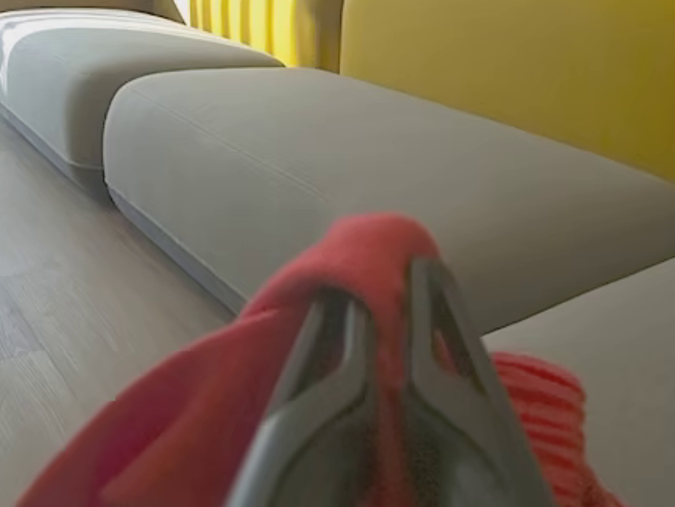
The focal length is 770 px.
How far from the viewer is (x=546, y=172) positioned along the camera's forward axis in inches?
44.15

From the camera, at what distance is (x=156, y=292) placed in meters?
1.543

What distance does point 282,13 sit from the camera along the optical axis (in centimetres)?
218.5

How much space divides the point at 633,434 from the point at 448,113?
974 mm

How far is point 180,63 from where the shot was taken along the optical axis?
192.3cm

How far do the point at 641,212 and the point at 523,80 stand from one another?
52.2 cm

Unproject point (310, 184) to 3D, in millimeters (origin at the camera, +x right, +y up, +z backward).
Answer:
(-39, 100, -1119)

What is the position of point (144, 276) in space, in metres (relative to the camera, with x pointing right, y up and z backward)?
(-0.391, -0.045, -1.607)

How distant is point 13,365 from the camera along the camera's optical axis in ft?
4.288

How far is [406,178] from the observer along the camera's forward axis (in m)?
1.072

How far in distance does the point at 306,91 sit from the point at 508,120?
16.56 inches

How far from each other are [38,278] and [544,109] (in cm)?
106.5

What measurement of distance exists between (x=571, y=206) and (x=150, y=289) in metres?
0.880

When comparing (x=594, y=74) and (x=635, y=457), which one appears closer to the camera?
(x=635, y=457)

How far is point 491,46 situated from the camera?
155.9cm

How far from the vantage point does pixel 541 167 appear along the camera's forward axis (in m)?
1.148

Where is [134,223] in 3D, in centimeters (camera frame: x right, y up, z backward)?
(-43.5, 6.6, -169.7)

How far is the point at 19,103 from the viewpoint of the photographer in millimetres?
2252

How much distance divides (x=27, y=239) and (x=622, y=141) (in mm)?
1299
